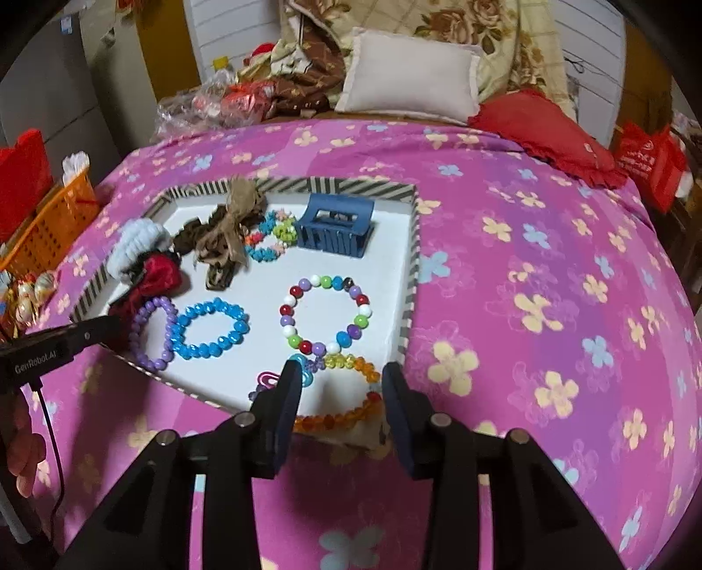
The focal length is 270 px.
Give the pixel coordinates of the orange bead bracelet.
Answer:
(347, 415)

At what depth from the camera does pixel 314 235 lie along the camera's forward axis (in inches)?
8.91

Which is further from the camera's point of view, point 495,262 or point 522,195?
point 522,195

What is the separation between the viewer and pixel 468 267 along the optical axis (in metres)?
0.216

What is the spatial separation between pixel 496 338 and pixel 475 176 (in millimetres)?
254

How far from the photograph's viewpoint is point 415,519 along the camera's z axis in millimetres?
111

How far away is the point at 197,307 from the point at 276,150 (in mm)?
338

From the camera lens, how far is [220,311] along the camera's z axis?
0.207 metres

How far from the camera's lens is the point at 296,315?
0.200m

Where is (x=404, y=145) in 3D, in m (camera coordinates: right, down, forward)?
(0.096, -0.226, 0.338)

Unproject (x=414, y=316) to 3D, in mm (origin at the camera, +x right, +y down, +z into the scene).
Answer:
(56, 12, 192)

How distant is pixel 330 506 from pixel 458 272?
20.1cm

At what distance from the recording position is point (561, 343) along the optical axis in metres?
0.161

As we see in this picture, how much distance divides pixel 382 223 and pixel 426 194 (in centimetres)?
8.3

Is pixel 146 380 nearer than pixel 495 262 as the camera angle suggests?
Yes

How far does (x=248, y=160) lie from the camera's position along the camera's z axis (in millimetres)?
397

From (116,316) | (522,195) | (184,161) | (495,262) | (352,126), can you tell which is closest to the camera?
(116,316)

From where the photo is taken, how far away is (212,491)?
0.047 meters
